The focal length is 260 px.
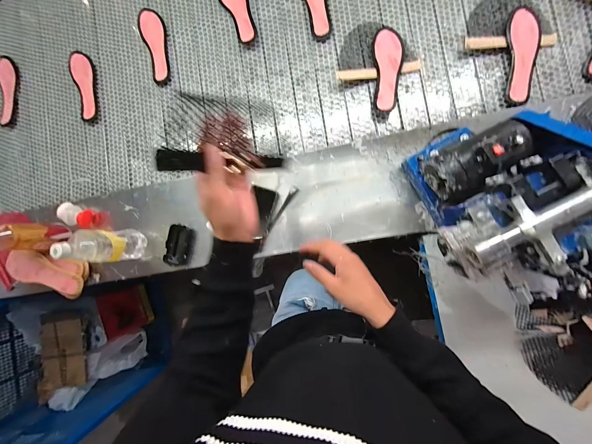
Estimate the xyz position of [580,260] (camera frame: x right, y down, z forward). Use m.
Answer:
(0.359, 0.048, 0.324)

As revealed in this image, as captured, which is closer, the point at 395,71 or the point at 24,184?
the point at 395,71

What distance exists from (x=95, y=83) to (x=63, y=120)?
0.519 ft

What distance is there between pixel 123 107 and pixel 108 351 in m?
1.092

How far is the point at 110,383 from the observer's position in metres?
1.252

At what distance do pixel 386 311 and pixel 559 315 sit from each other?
0.493m

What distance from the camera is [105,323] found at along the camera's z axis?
44.70 inches

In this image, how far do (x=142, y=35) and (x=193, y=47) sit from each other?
0.169m

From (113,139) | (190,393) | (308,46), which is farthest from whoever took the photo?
(113,139)

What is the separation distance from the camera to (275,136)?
2.321 feet

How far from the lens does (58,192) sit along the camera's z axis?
800 millimetres

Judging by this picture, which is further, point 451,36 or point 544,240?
point 451,36

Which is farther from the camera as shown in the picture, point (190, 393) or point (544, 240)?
point (544, 240)

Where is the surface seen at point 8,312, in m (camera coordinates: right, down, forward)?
(-1.191, 0.374, 1.064)

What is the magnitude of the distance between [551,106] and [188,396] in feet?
2.942

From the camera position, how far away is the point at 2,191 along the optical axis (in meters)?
0.861

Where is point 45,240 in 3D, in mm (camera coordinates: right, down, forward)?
(-672, 51, 687)

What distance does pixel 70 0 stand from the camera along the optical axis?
2.716ft

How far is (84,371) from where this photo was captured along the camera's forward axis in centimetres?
114.0

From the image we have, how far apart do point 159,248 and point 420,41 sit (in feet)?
2.968

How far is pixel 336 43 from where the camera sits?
696 mm

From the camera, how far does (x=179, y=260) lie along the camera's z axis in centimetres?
69.7

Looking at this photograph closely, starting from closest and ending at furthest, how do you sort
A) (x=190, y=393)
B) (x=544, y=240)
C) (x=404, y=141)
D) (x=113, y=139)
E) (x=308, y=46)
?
(x=190, y=393) < (x=544, y=240) < (x=404, y=141) < (x=308, y=46) < (x=113, y=139)
